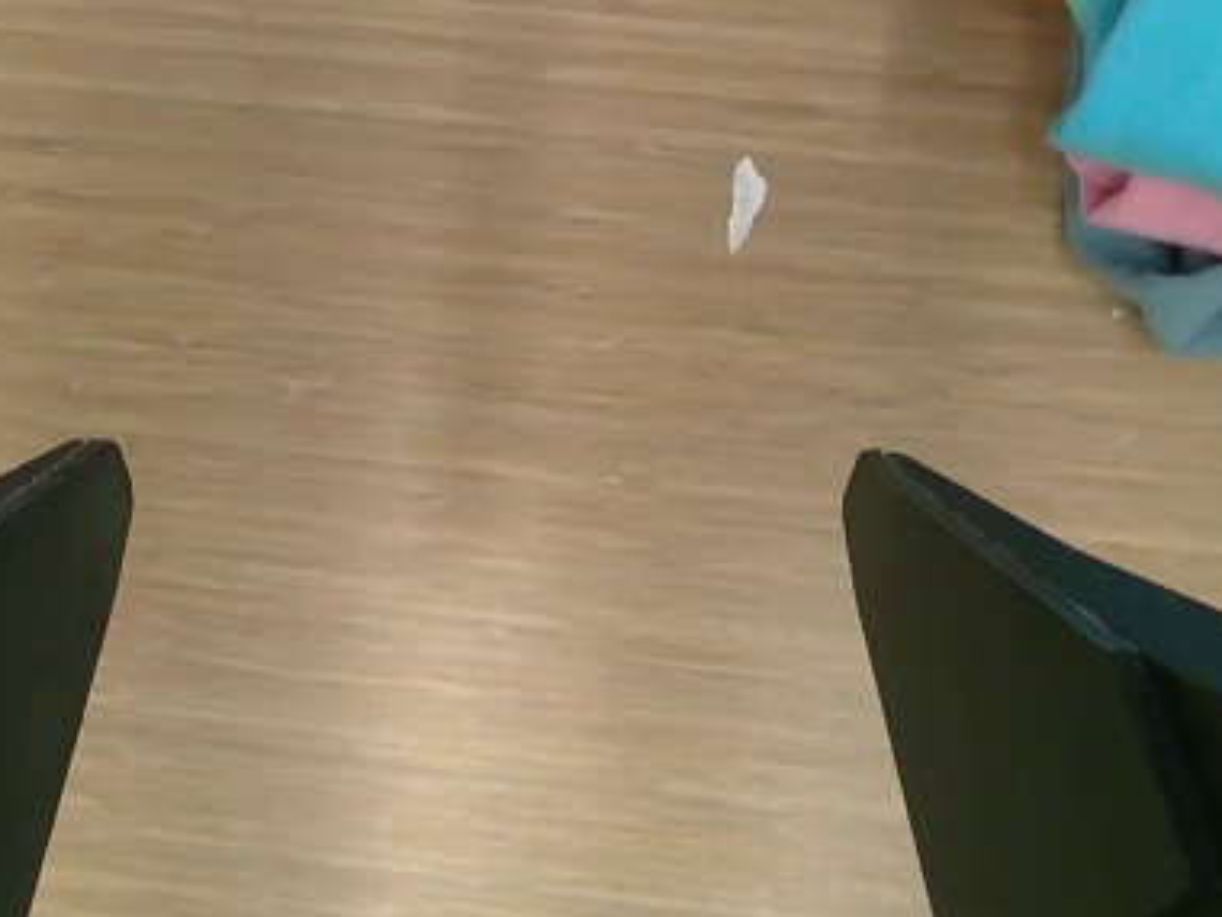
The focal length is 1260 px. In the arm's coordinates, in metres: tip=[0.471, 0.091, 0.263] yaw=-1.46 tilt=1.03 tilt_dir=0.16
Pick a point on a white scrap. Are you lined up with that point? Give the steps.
White scrap: at (747, 188)
Where the gripper would land if lowered vertically: (545, 513)
Error right in the image ~ 0.063 m
Error up in the image ~ 0.101 m
Image right, in the arm's axes = (cos(yaw), sin(yaw)) = (cos(-1.46), sin(-1.46)) = (0.111, -0.994)
Image up, in the arm's axes = (-sin(yaw), cos(yaw)) = (0.994, 0.111)
Move = error right * image right + error up * image up = 0.063 * (0.111, -0.994) + 0.101 * (0.994, 0.111) = (0.107, -0.051) m
New position = tip + move = (0.471, 0.091) + (0.107, -0.051) = (0.578, 0.040) m
Length of the move = sqrt(0.107**2 + (-0.051)**2) = 0.119 m
Lined up (within 0.02 m)? 0.119 >= 0.02, so no
